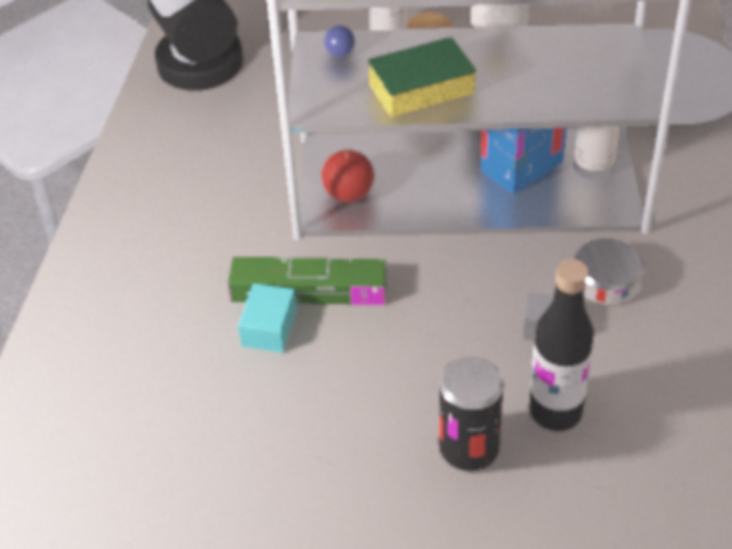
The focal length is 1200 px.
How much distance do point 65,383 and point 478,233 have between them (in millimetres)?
544

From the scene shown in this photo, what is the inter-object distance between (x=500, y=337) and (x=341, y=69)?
38.3 centimetres

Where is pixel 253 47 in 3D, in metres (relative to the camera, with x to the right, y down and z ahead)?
(-0.173, -0.351, 1.833)

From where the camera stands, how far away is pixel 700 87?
5.661 feet

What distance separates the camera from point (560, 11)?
186.7cm

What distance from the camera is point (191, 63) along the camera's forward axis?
1756 millimetres

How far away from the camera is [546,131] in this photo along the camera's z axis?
5.076 feet

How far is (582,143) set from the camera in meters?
1.564

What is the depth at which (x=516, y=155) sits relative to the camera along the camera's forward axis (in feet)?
5.028

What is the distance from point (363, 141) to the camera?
1665 mm

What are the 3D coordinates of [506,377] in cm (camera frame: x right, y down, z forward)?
(16.1, 11.7, 140.2)

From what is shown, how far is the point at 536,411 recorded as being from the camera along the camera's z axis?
52.98 inches

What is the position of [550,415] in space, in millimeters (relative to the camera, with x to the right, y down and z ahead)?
(200, 152, 1333)

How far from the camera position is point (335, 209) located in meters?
1.578
